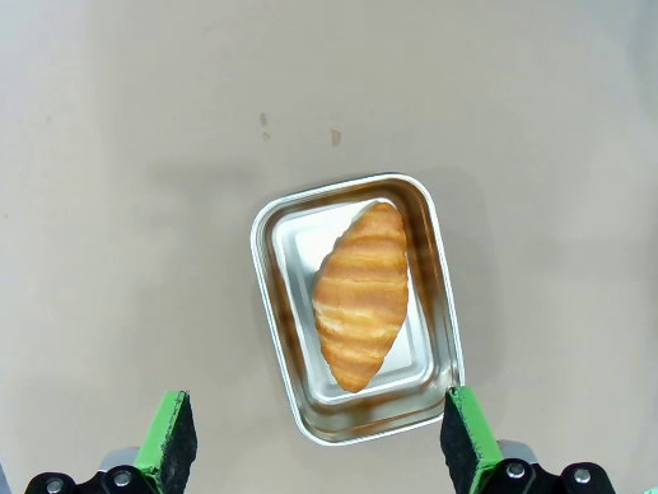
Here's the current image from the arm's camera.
Query: From the viewpoint of this shot, is the steel pan @ (278, 343) under 200 mm away?
Result: no
Query: What's the depth to the surface at (595, 303)? Answer in a sentence.
Result: It's roughly 377 mm from the lens.
Query: Along the viewing direction, how far away is the surface at (411, 377)? Tell me briefly.
Result: Somewhere near 372 mm.
Query: From this vantage point, how far off is the surface at (480, 7)? Answer in a sentence.
Result: It's roughly 349 mm from the lens.
